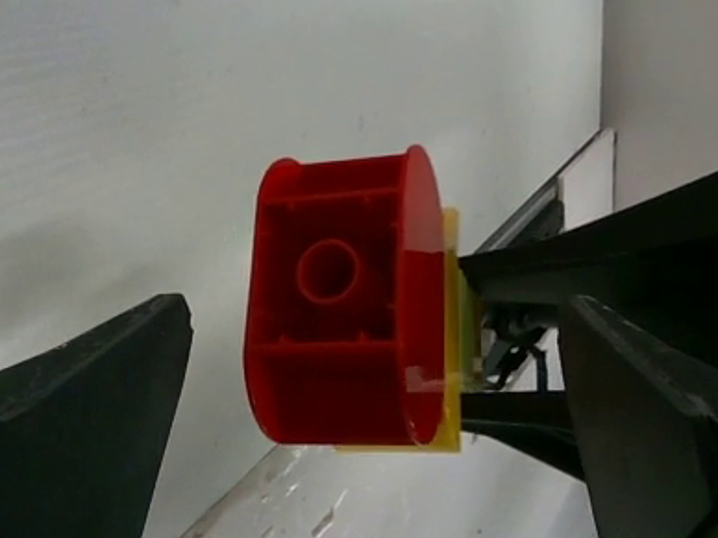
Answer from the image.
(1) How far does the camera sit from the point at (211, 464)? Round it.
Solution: 27 cm
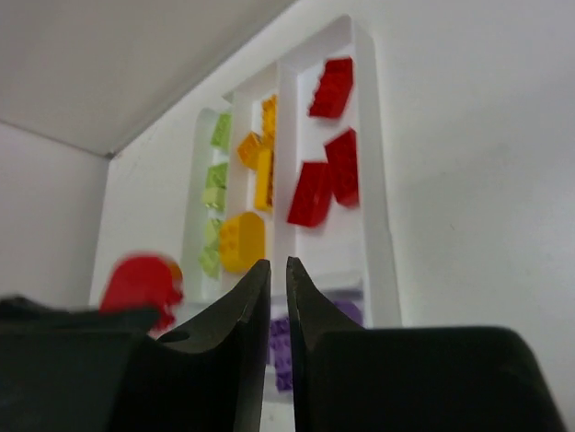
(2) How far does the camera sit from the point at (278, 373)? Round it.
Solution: 32 cm
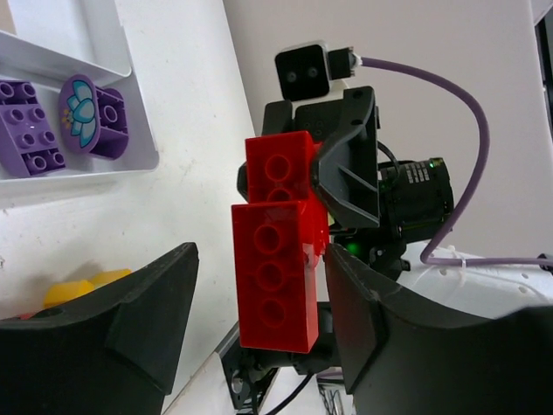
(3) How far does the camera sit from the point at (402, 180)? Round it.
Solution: 29 cm
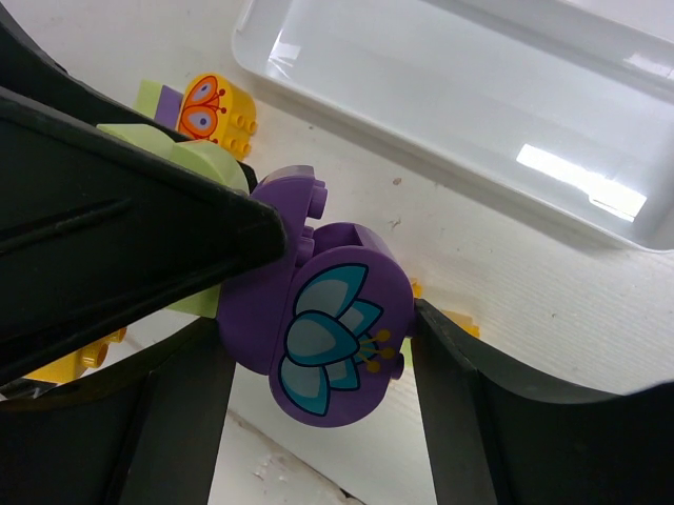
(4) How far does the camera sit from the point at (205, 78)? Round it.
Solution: 27 cm
